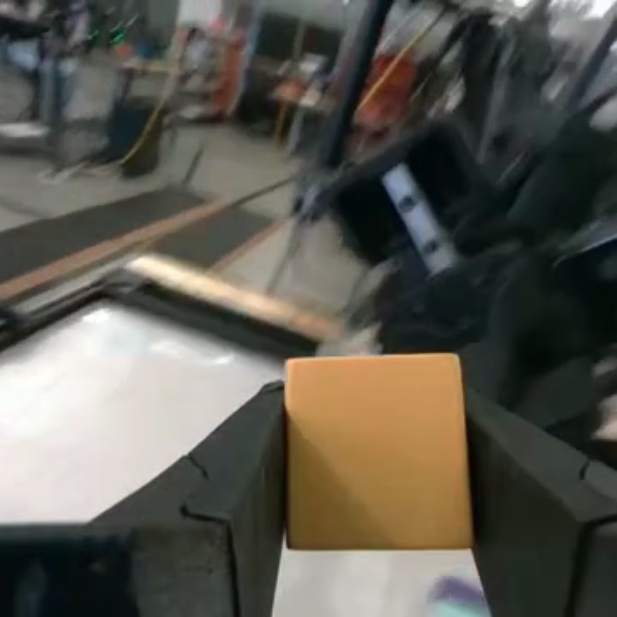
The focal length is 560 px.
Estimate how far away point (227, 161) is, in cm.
510.6
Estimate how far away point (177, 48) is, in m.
4.837
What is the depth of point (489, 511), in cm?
8.5
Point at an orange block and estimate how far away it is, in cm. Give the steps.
Location: (379, 451)
Endpoints: (376, 357), (380, 549)
Size in pixels = √((380 - 376)² + (549 - 357)²) = 192 px
Physical size ≈ 3.1 cm
Distance from the camera = focal length × physical size / size in pixels = 560 × 3.1 / 192 = 9.0 cm
